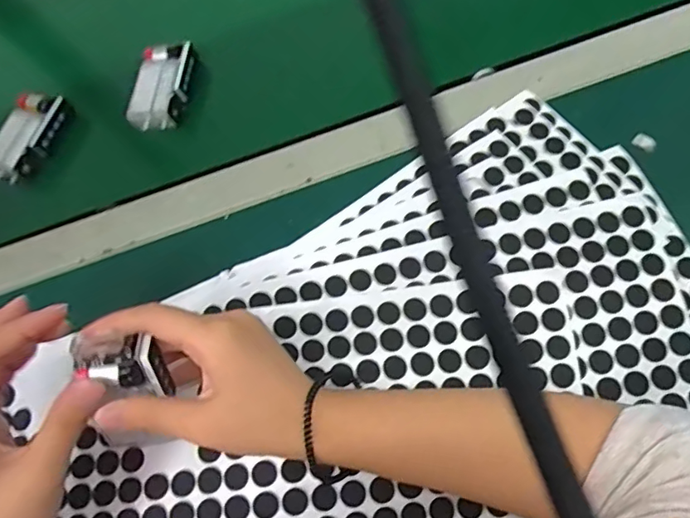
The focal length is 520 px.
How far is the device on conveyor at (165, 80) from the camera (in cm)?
44.7
